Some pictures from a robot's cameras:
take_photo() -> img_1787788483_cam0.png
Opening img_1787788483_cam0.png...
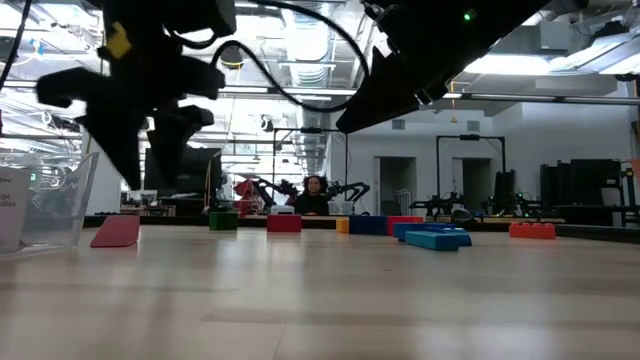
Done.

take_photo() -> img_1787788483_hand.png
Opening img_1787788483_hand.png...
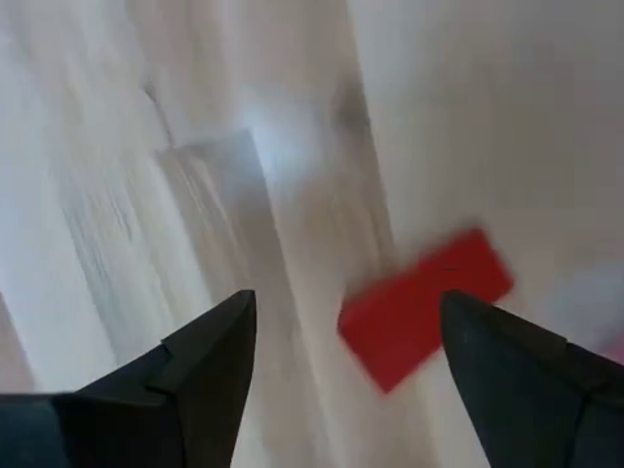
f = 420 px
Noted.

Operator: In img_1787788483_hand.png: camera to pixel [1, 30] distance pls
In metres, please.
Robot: 0.160
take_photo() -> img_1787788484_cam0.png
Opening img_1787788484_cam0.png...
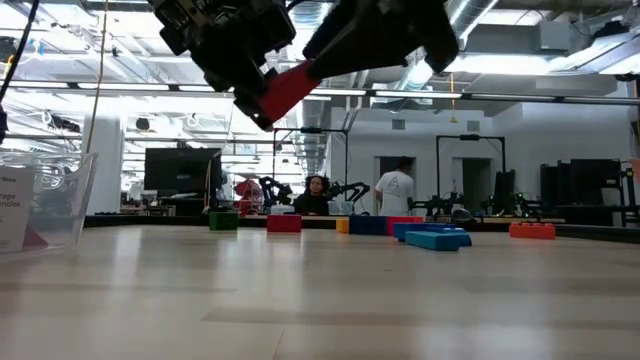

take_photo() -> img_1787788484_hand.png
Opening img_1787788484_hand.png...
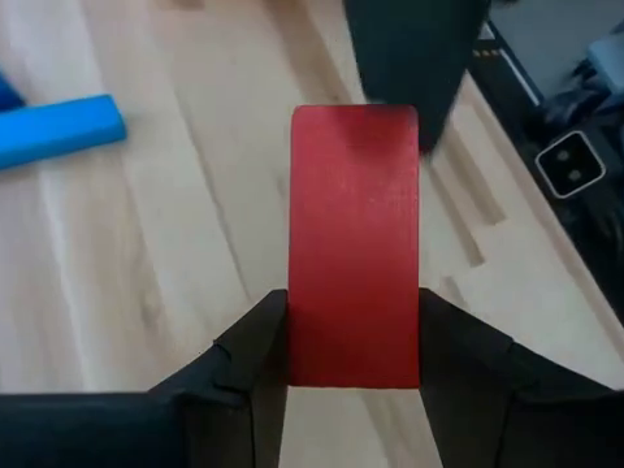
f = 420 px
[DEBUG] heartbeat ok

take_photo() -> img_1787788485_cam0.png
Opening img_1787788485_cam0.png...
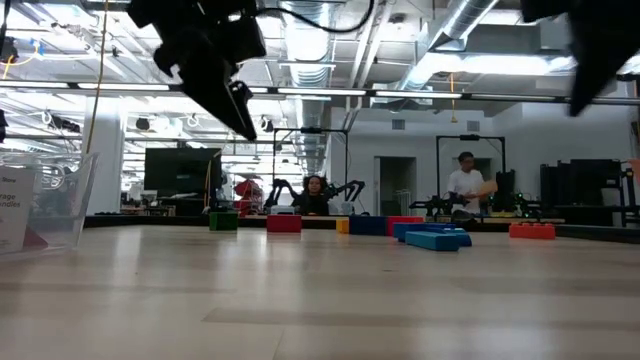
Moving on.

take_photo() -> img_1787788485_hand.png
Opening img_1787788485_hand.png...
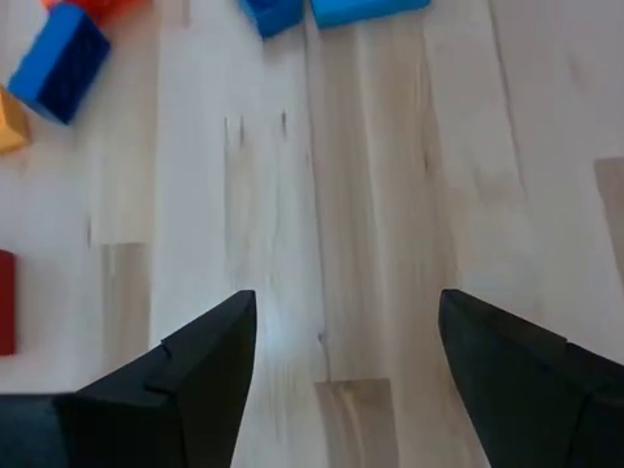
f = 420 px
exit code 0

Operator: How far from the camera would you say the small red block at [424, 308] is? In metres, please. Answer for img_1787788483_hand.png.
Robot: 0.154
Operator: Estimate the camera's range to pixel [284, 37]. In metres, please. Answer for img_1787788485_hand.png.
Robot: 0.277
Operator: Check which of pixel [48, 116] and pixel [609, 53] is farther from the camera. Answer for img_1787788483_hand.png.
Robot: pixel [48, 116]
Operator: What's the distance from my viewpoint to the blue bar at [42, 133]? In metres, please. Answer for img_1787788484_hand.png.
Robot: 0.223
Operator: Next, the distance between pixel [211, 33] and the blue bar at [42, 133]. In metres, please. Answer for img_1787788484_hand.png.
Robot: 0.150
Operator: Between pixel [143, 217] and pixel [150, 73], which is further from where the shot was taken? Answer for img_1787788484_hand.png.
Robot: pixel [150, 73]
